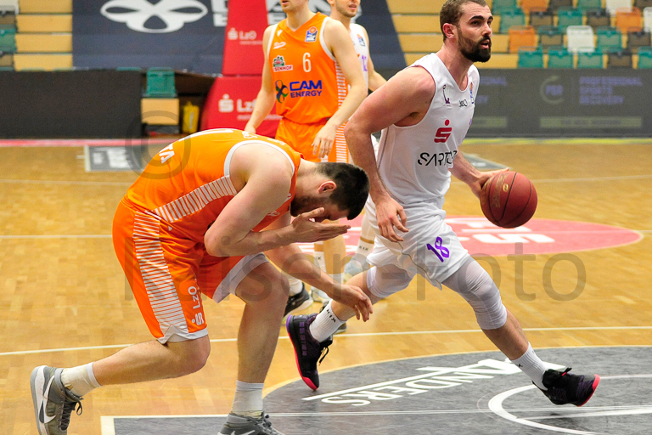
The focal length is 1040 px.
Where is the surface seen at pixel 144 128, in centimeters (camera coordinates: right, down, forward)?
(-313, -154, 1801)

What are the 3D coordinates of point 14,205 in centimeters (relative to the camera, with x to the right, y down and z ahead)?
(-327, -13, 1096)

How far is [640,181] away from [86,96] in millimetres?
9690

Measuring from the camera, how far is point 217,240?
3.61m

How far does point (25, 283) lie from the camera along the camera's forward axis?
289 inches

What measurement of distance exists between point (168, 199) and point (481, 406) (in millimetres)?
1735

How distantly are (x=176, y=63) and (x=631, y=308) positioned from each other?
50.8 feet

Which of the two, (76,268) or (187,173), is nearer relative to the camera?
(187,173)

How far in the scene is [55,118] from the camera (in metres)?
18.0

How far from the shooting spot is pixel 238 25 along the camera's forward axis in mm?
15587

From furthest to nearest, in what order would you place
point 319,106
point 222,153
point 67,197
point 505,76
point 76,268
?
point 505,76 > point 67,197 > point 76,268 > point 319,106 > point 222,153

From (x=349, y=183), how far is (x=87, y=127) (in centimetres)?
1507

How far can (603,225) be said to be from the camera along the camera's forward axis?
973 centimetres

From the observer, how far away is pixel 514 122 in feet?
61.7

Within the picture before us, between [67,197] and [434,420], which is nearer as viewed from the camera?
[434,420]

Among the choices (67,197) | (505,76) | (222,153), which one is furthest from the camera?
(505,76)

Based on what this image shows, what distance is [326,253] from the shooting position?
259 inches

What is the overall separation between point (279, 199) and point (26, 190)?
9.03 meters

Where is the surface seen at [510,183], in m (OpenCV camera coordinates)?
(0.83, -0.15, 4.64)

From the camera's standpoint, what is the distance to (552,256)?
8.19 meters

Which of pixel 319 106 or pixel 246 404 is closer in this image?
pixel 246 404

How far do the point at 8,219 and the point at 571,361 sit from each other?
648cm

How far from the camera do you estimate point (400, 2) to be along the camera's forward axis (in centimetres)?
2235
